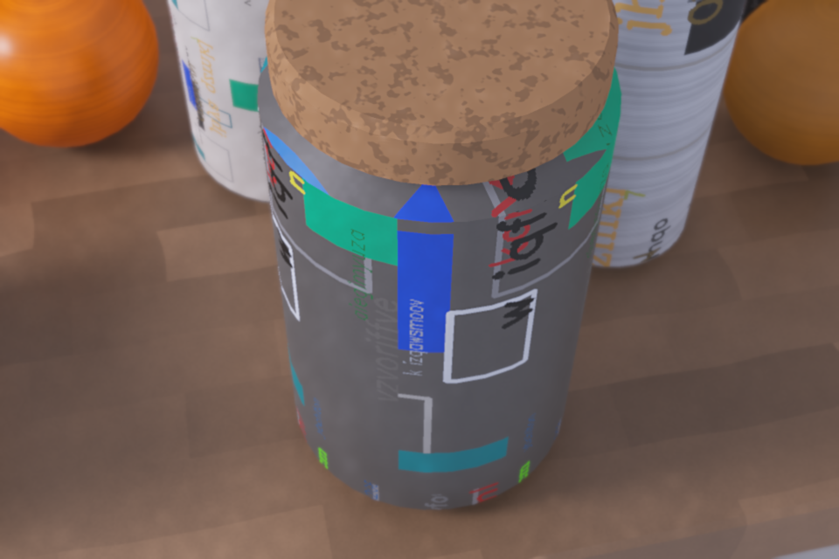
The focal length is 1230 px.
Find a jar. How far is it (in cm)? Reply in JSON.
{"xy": [435, 229], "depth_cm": 23.4}
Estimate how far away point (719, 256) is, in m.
0.385
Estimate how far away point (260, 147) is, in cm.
37.2
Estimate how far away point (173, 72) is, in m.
0.436
